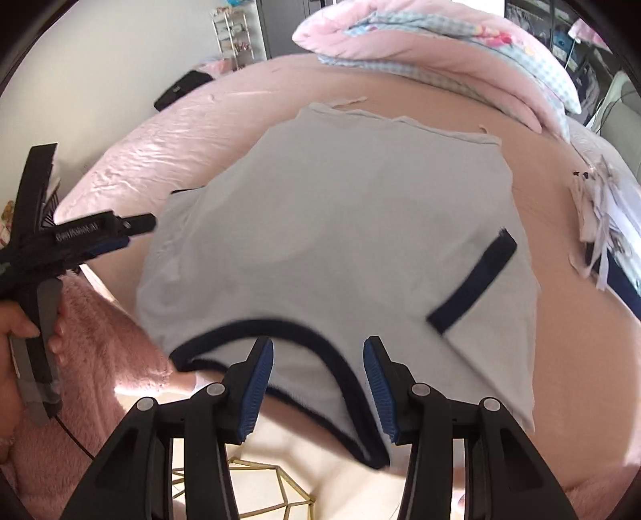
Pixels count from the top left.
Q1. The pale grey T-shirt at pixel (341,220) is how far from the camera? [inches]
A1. ~8.7 in

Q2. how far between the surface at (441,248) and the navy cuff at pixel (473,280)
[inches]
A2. ~1.6 in

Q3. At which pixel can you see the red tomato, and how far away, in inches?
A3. Not found

